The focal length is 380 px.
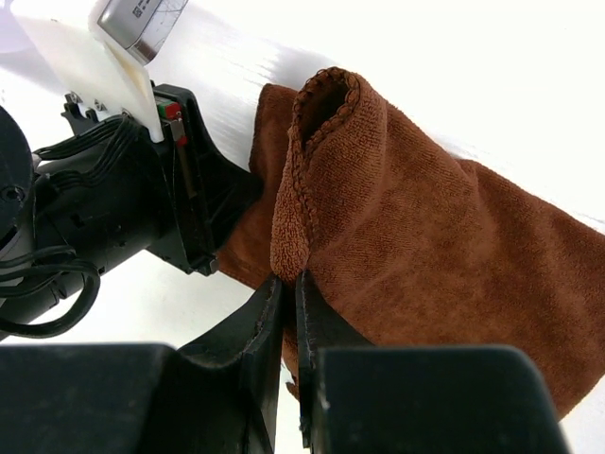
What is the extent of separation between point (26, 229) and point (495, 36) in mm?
262

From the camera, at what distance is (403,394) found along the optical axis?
0.102ft

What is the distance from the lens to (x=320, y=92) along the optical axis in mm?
145

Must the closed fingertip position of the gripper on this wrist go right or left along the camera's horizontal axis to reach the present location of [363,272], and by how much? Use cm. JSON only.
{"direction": "right", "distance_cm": 4.1}

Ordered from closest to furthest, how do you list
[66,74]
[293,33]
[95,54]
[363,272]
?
[95,54] < [66,74] < [363,272] < [293,33]

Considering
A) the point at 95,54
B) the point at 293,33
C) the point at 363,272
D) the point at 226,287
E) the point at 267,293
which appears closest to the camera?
the point at 267,293

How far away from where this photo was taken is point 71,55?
0.15 m

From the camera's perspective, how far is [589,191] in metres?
0.23

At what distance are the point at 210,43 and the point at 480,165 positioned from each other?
0.21 meters

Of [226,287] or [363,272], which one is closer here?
[363,272]

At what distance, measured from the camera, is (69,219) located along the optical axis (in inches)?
6.03

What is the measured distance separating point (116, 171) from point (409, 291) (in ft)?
0.63

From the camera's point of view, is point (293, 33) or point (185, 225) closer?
point (185, 225)

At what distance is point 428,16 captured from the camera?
0.23 metres

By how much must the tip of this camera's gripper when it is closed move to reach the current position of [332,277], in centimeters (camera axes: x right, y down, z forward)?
(2.0, 0.7, 5.5)

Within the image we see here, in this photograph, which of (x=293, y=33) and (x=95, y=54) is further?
(x=293, y=33)

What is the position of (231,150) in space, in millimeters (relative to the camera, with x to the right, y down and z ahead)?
(-57, -61, 292)

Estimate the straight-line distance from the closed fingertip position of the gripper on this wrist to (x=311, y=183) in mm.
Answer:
39

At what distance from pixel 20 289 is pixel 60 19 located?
0.10 m

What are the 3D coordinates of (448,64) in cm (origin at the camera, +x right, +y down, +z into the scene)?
(9.1, -10.4, 23.4)

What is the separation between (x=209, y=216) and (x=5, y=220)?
0.11m

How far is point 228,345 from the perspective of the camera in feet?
0.25

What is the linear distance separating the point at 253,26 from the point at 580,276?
0.896 ft

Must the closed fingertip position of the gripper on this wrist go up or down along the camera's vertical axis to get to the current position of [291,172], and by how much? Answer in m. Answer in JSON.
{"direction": "up", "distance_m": 0.041}

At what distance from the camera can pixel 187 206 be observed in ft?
0.62

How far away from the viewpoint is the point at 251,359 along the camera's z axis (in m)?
0.06

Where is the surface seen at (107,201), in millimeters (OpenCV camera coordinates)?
(-87, -12, 165)
